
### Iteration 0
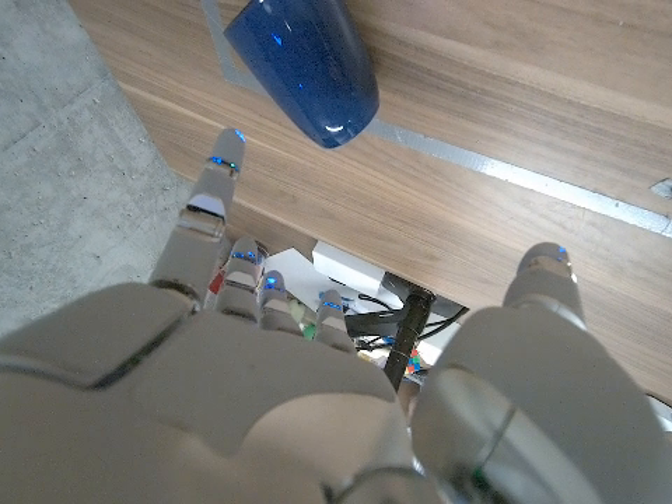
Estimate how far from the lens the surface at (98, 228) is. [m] 0.544 meters
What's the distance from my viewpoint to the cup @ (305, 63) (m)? 0.221 meters
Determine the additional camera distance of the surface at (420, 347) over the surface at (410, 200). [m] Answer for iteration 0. 0.299 meters

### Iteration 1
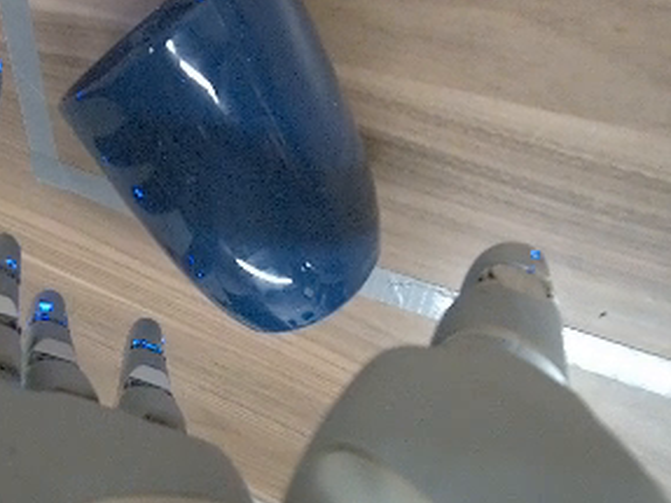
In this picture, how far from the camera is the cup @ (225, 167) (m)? 0.154 meters
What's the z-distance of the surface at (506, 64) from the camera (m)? 0.194 meters
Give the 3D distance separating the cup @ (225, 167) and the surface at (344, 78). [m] 0.072 meters
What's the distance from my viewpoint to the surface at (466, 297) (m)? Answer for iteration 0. 0.472 meters
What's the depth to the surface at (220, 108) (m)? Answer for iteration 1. 0.147 meters
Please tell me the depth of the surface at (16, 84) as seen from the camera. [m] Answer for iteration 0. 0.383 meters
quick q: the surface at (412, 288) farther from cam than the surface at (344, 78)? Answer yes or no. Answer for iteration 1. yes
